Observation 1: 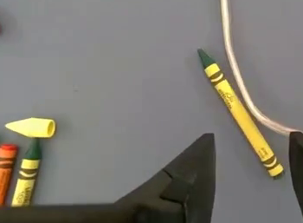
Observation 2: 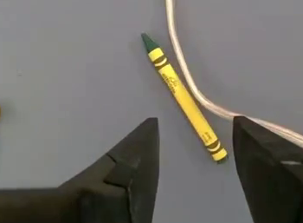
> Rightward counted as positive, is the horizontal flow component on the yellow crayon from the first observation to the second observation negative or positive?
Negative.
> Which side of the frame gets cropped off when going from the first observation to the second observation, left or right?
Left.
